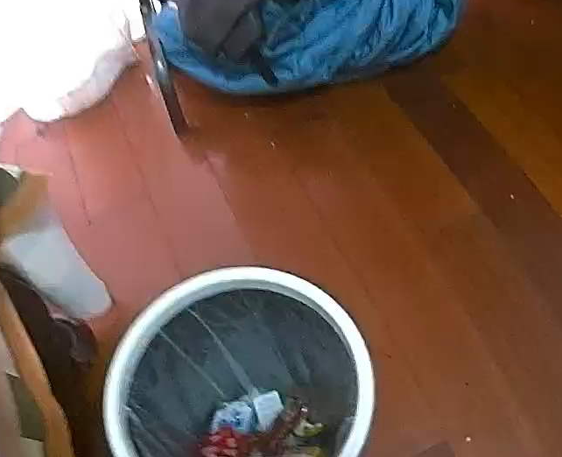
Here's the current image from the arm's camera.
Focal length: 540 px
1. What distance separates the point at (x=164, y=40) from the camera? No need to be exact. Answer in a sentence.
The picture puts the point at (x=164, y=40) at a depth of 94 cm.
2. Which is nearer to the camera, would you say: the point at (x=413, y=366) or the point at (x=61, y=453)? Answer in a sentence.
Between the point at (x=413, y=366) and the point at (x=61, y=453), the one more in the foreground is the point at (x=61, y=453).
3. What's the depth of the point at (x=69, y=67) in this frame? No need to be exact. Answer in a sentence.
The point at (x=69, y=67) appears at a camera distance of 104 cm.
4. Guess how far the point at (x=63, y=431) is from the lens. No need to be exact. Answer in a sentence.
The distance from the camera to the point at (x=63, y=431) is 48 cm.
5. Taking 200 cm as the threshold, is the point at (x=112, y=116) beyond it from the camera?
No
